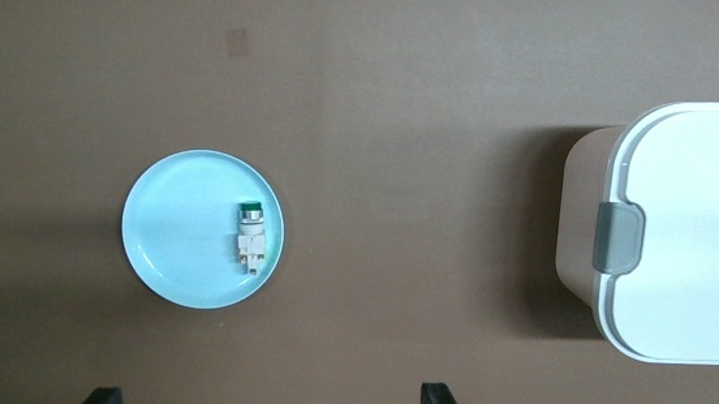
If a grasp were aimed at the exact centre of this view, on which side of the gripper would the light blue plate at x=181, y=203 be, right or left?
left

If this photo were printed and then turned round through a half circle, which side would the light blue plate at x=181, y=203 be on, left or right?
right

